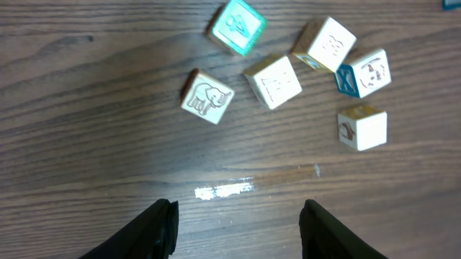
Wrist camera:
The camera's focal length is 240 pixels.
If you trim the photo inward from its left edge, which gets cut off first, the elephant drawing at (209, 98) or the brown fruit-like drawing at (346, 132)?
The elephant drawing
If the elephant drawing at (209, 98) had been mistakenly moved to exactly where the elephant cube at (327, 40) is, which way would it need to go back in the image, left or right?
Left
Seen through the back of a slide of this image, which side holds the elephant cube at (327, 40), right or left?
Left
Which way should the camera turn, left or right, for the brown fruit-like drawing at (346, 132) to leave the frame before whatever is at the centre of the current view does?
Left
